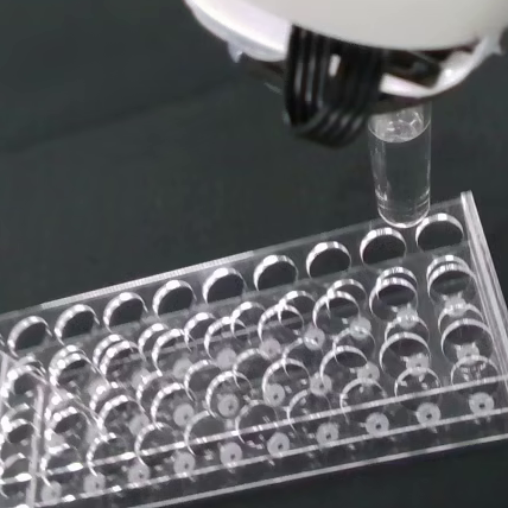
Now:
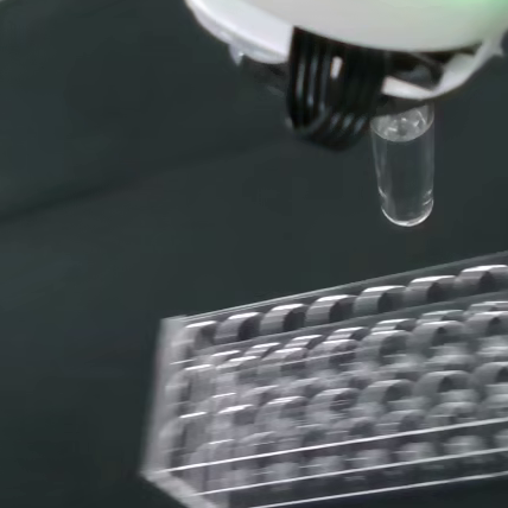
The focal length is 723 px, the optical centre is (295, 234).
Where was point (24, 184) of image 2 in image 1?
out of view
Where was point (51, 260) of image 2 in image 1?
out of view
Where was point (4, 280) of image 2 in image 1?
out of view
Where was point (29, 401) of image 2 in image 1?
out of view
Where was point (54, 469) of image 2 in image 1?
out of view
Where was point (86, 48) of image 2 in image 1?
out of view
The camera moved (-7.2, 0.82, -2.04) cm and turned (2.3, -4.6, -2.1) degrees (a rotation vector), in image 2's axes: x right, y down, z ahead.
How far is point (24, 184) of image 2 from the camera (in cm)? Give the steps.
Match in image 1: out of view, so can't triangulate
Estimated depth ≈ 59.5 cm
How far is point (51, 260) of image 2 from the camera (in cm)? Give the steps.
Match in image 1: out of view, so can't triangulate
Estimated depth ≈ 53.2 cm
